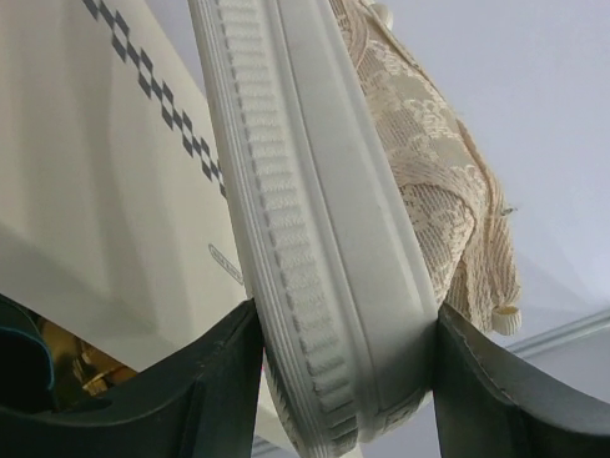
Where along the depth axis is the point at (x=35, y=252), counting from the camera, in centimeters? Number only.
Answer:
13.6
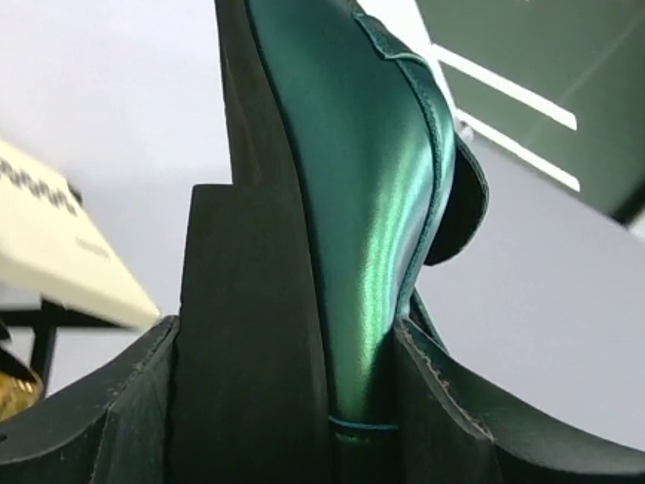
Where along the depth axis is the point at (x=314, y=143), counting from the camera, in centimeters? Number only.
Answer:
15.0
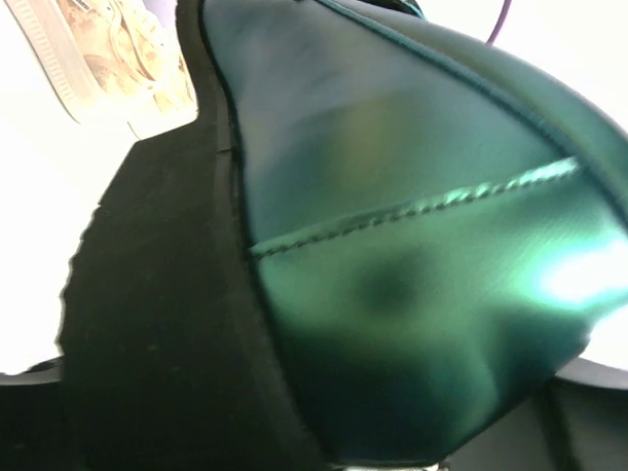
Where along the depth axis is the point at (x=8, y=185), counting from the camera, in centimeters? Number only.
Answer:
33.3
